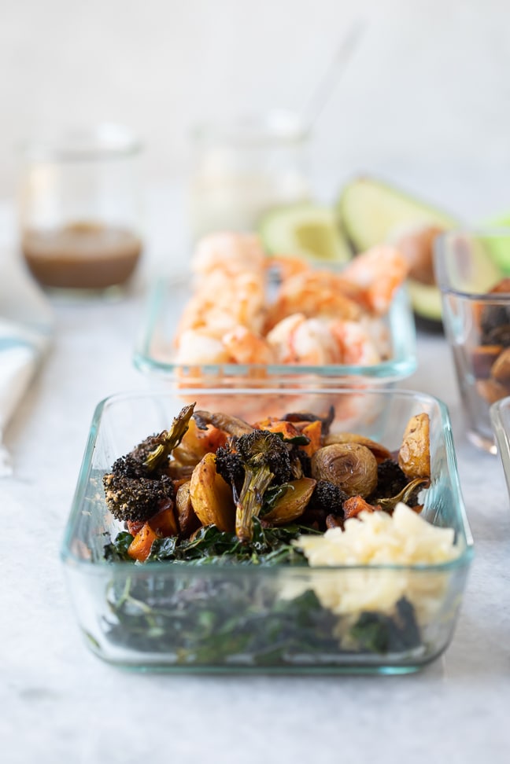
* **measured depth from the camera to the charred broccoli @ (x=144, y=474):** 647 mm
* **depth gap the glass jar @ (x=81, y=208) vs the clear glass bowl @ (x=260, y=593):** 499 mm
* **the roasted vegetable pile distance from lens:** 615 mm
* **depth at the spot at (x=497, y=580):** 658 mm
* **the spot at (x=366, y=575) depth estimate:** 552 mm
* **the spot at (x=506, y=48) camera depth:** 1366 mm
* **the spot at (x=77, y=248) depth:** 1024 mm
